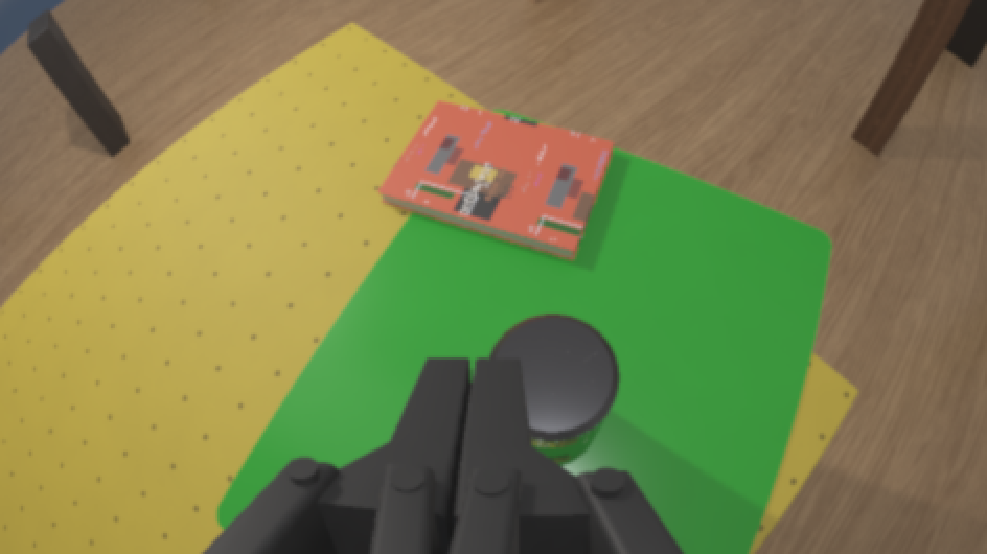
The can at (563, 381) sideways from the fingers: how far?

2.9 cm to the right.

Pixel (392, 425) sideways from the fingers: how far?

8.5 cm to the left.

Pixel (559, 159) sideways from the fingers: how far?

4.1 cm to the right.

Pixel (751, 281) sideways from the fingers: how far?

19.8 cm to the right.

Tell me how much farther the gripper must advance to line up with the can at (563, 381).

11.9 cm.

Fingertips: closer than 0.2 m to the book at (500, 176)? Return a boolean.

False

